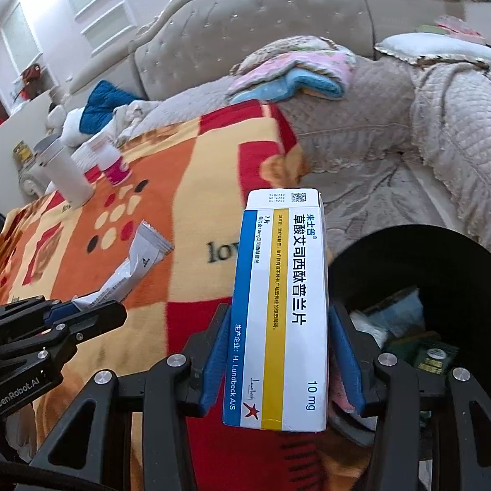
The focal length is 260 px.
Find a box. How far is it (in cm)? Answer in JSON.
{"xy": [275, 387], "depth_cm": 9.2}
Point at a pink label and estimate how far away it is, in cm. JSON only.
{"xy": [116, 172], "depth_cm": 39.0}
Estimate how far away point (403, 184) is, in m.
0.921
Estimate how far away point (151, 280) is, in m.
0.226
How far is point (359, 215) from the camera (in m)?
0.884
